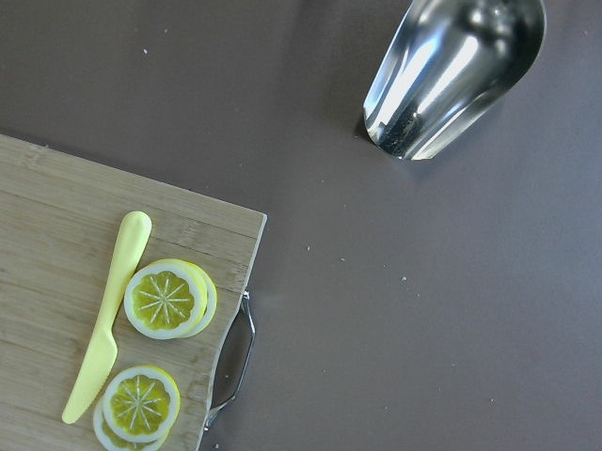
[request] Estimate how far from the lens the spot at (360, 347) is.
[reply] 13.8 inches
[request] What's the straight distance from the spot at (355, 292) over to the metal scoop at (452, 75)?
[reply] 7.2 inches
